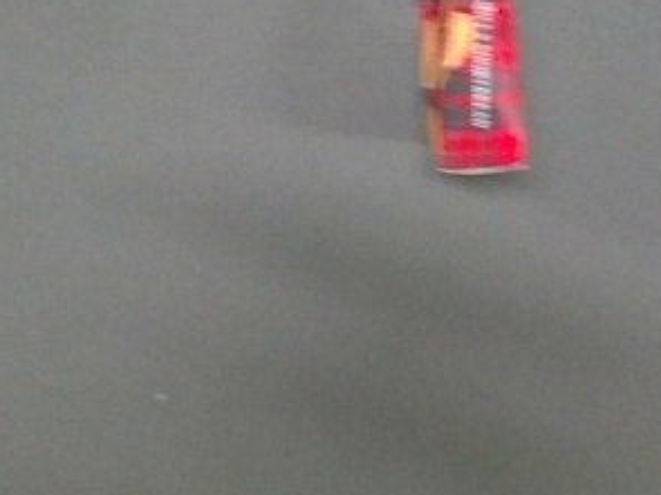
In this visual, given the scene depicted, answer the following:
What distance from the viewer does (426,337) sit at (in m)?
0.561

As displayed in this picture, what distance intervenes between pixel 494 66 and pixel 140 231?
10.10 inches

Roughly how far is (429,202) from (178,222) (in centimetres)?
15.8

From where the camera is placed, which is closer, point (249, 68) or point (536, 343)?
point (249, 68)

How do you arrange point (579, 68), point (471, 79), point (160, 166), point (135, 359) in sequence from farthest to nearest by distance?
point (135, 359)
point (160, 166)
point (579, 68)
point (471, 79)

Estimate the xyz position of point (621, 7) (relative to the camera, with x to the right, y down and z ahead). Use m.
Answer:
(0.169, -0.139, 0.497)

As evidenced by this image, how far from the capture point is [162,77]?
52.8 centimetres

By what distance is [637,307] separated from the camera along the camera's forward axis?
545 millimetres

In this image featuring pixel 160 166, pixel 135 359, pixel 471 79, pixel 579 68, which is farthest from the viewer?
pixel 135 359

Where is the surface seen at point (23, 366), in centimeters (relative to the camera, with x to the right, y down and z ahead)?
(-20.4, 7.9, 58.8)

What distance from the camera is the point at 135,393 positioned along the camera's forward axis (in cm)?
58.7

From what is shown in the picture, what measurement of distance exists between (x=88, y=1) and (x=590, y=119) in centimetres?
30.5

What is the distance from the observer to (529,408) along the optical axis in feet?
1.868

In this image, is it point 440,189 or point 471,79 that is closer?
point 471,79

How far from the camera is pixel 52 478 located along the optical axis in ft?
2.002

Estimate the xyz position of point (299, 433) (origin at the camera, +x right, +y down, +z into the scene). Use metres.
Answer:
(-0.021, 0.126, 0.587)

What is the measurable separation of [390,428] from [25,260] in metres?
0.262

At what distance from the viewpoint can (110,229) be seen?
55.7 cm

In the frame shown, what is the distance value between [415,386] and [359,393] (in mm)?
37

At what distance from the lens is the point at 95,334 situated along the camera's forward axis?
578mm

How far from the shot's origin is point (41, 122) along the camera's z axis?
542 millimetres

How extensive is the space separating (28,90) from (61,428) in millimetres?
227

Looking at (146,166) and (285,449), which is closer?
(146,166)
